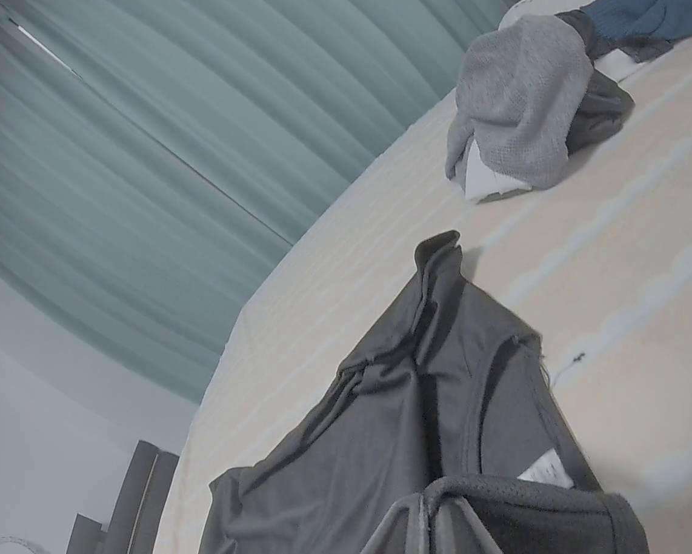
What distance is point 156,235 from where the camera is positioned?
1.667 metres

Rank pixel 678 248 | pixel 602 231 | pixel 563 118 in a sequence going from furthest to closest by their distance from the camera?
1. pixel 563 118
2. pixel 602 231
3. pixel 678 248

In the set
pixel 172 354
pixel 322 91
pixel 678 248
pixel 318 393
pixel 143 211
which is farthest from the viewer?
pixel 172 354

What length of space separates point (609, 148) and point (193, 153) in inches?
64.56

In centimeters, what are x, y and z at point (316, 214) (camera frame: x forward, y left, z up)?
(158.9, 14.9, 30.6)

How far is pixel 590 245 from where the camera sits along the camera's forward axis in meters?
0.171

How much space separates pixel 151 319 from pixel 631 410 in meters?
2.340

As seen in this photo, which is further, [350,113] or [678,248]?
[350,113]

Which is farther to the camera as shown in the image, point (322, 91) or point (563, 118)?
point (322, 91)

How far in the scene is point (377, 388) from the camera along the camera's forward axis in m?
0.247

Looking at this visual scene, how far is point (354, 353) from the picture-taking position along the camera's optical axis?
0.915ft

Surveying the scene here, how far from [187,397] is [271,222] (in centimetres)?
167.3

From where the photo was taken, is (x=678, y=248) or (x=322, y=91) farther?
(x=322, y=91)

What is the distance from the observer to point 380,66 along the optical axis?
1.241 meters

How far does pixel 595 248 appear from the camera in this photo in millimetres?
167

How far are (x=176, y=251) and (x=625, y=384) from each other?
1943 millimetres

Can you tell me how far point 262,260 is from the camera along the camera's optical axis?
1723mm

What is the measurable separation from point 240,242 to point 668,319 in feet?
5.688

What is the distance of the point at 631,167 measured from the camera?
0.178 m

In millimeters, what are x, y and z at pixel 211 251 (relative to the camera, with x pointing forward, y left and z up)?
(1705, 730, 151)

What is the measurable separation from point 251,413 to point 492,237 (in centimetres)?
46.0

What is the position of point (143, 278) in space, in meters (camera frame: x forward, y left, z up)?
(1.801, 1.219, 0.029)

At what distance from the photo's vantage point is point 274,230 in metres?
1.634
